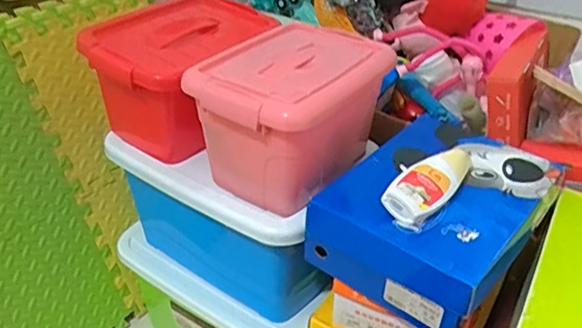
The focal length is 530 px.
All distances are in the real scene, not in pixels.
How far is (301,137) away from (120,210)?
567 millimetres

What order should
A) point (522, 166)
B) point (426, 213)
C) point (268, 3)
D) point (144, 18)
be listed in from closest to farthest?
point (426, 213), point (522, 166), point (144, 18), point (268, 3)

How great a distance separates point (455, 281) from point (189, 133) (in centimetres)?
43.0

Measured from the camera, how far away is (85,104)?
3.160ft

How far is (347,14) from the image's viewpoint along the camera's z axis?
0.97 metres

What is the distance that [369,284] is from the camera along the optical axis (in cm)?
63.8

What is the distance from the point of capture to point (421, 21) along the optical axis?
0.94 metres

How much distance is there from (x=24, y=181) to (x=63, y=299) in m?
0.23

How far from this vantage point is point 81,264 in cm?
101.2

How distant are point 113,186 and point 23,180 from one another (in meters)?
0.17

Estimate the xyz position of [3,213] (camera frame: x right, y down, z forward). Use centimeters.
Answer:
(-48.5, 8.4, 89.9)

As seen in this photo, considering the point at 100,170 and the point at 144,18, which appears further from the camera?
the point at 100,170

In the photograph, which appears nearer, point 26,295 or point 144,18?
point 144,18

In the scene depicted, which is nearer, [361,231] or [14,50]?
[361,231]

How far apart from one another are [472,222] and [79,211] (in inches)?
28.20

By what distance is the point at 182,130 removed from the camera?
786 millimetres

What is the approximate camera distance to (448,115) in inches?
36.84

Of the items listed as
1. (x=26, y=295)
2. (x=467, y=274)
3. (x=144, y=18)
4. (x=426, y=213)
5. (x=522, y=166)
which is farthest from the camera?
(x=26, y=295)

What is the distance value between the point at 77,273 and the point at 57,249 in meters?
0.07

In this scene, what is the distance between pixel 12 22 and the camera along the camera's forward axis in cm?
91.5

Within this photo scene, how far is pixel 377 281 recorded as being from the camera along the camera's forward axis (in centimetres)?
62.6

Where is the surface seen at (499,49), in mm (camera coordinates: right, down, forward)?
(346, -190, 886)

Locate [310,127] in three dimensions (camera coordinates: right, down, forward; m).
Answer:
(0.023, -0.042, 0.610)
